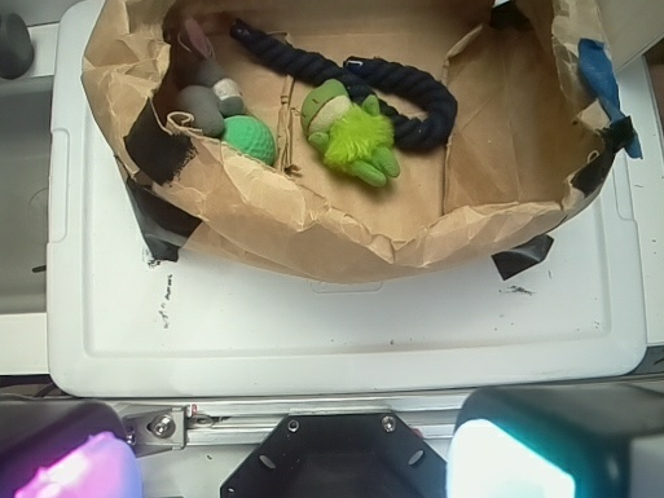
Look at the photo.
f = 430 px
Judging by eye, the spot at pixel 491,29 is 12 in from the camera.
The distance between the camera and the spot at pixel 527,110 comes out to 12 in.
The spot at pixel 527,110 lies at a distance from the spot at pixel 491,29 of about 3 in.
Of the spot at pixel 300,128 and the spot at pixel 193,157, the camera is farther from the spot at pixel 300,128.
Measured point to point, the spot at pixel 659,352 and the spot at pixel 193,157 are 14 in apart.
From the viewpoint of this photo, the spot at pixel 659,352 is 12 in away.
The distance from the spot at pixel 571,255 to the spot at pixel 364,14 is 9 in.
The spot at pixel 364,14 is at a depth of 12 in.
